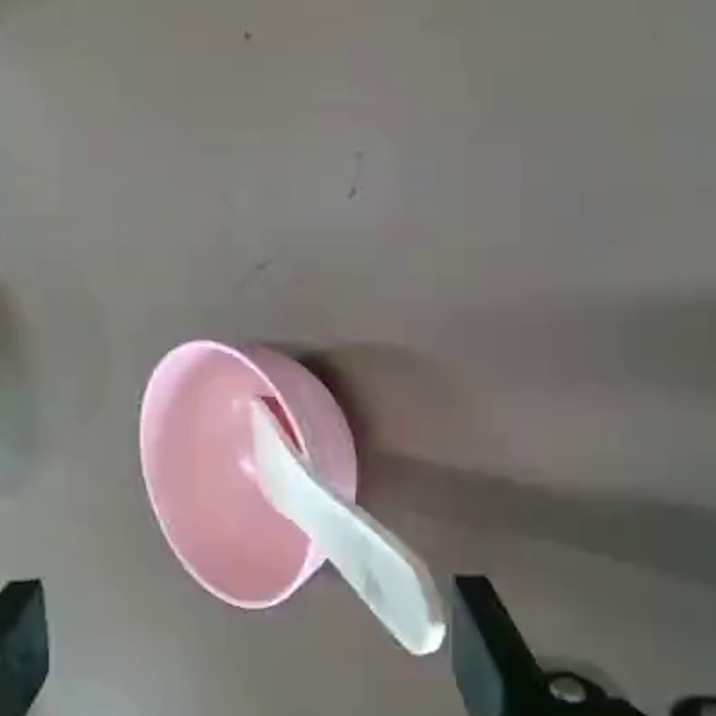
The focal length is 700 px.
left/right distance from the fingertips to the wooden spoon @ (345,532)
2.5 cm to the right
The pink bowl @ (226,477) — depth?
35.9 cm
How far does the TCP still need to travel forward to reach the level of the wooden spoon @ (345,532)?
6.2 cm
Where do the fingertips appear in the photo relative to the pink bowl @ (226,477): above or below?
below
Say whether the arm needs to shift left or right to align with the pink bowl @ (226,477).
left
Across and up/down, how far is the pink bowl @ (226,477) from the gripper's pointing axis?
2.6 cm to the left, 4.2 cm down
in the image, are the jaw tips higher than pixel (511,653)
yes
